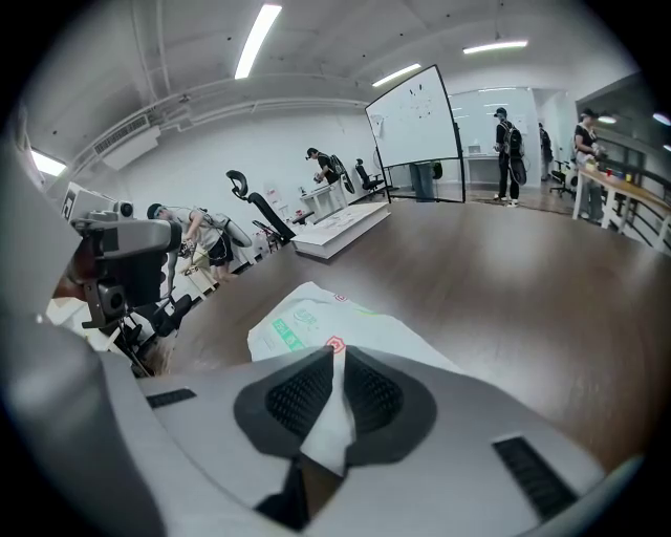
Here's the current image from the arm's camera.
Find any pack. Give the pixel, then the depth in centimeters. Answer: 315,320, 15 cm
